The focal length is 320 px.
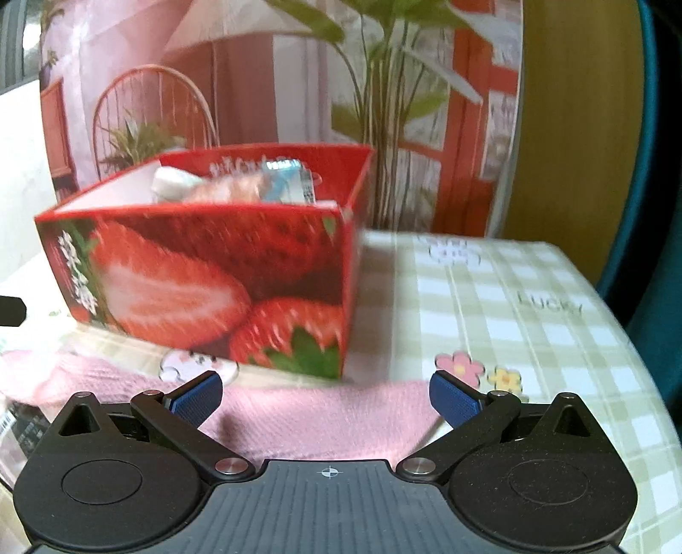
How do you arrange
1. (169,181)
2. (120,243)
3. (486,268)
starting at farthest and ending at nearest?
(486,268) > (169,181) > (120,243)

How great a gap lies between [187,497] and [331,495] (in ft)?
0.09

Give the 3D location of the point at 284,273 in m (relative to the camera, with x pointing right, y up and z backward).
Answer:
(-0.026, 0.014, -0.186)

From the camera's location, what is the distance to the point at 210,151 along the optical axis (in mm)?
376

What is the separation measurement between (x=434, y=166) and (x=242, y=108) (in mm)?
349

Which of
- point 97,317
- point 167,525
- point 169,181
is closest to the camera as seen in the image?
point 167,525

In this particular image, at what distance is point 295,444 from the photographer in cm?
16.2

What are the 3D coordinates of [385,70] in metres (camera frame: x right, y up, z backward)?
(0.090, 0.359, -0.404)

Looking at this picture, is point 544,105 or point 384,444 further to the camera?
point 544,105

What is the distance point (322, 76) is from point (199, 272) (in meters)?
0.42

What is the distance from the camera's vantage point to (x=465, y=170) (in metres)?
0.46

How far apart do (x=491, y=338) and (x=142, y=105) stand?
0.73 meters

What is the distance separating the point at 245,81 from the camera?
0.44 m

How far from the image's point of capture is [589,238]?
1.479 ft

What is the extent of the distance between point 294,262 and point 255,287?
0.03 m

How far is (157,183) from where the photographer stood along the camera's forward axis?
34.1 centimetres

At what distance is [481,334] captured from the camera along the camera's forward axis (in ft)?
0.89

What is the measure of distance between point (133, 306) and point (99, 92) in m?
0.69

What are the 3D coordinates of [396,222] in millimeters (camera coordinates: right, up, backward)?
(124, 139, -571)

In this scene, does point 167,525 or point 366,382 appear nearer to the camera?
point 167,525

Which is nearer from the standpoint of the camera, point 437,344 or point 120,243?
point 120,243

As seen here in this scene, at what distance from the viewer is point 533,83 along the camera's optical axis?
0.34 m

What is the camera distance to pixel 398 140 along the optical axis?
0.48 metres
